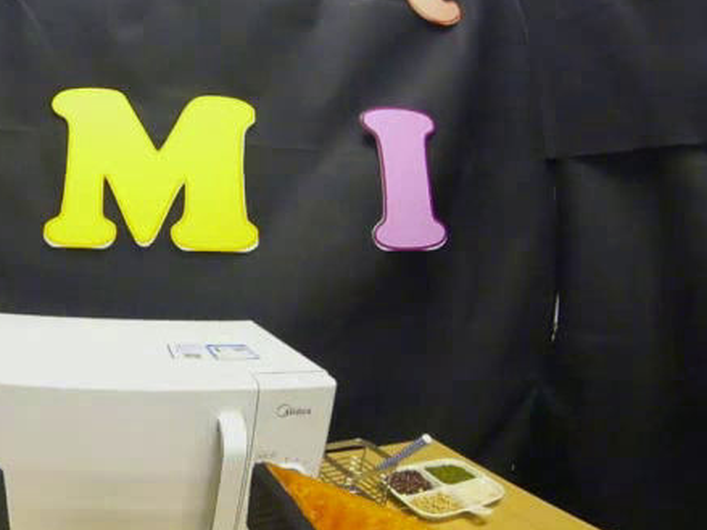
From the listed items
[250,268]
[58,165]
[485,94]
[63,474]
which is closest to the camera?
[63,474]

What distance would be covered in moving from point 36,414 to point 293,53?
81.3 cm

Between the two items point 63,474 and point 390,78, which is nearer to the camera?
point 63,474

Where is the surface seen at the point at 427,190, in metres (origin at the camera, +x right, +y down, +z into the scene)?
(0.147, -0.153, 0.969)

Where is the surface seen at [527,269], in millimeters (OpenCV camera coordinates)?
(403, 15, 1128)

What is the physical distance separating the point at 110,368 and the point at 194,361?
0.080 metres

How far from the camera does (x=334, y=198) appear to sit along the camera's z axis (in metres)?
0.890

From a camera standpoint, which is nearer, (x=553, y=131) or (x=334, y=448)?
(x=334, y=448)

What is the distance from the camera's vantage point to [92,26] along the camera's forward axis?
698 mm

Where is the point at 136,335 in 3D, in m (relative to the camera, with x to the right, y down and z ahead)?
(-0.239, 0.093, 0.533)

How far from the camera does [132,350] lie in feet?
1.522

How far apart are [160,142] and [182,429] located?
56.0 centimetres

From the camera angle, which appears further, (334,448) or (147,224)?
(147,224)

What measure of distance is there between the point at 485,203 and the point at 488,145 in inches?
5.58

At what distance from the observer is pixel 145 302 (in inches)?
29.11

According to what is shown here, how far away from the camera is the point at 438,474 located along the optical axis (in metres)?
0.699

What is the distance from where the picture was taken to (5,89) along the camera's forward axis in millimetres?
625

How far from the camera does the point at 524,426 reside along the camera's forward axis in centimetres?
117.5

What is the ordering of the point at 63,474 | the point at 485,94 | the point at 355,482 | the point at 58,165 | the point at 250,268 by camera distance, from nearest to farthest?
the point at 63,474, the point at 355,482, the point at 58,165, the point at 250,268, the point at 485,94

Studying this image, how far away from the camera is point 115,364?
0.404m

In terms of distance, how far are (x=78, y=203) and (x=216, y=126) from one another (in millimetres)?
275

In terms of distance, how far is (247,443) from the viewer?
15.92 inches

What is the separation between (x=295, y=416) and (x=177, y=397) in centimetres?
10.3
